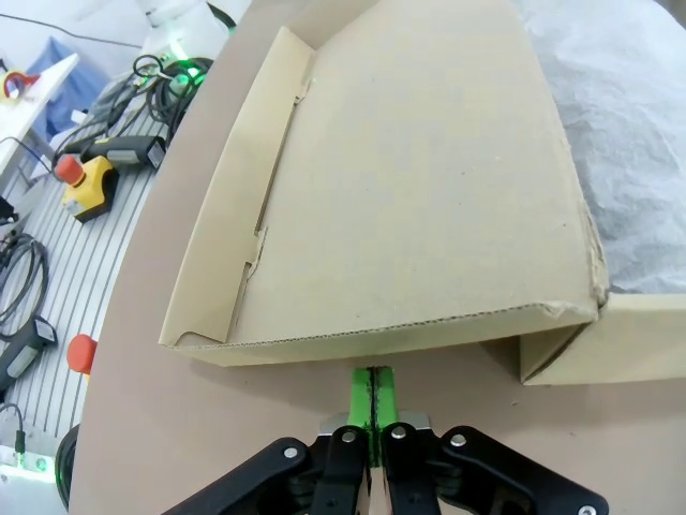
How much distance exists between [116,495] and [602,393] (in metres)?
0.324

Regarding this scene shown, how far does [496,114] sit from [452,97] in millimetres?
26

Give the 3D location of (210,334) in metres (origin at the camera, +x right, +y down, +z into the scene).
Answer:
(-0.082, 0.042, 0.232)

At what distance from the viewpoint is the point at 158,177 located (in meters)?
0.347

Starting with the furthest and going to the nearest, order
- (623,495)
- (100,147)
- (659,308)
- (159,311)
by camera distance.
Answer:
(100,147)
(159,311)
(623,495)
(659,308)

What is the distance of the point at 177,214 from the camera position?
0.315 metres

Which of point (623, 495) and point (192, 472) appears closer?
point (623, 495)

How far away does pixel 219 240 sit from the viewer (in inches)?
9.87

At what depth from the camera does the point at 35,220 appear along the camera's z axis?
60.1 centimetres

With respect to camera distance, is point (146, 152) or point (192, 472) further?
point (146, 152)

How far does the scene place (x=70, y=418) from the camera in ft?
1.255

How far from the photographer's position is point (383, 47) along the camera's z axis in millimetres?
231

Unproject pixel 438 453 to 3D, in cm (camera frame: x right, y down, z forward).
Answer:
(2.6, 5.0, 9.4)

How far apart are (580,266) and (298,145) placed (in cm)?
23.1

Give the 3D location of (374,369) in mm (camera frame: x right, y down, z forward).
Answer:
(12, 36, 133)

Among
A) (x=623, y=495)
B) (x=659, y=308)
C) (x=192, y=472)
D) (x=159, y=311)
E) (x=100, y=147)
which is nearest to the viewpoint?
(x=659, y=308)

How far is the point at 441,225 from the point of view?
0.446 feet

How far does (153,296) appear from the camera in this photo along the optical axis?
28.1 centimetres

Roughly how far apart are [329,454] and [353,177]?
0.460 feet

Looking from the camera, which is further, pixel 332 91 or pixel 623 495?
pixel 332 91

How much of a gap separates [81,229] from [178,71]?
12.38 inches

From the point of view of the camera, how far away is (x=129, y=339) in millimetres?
268

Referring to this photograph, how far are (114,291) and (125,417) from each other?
4.41 inches
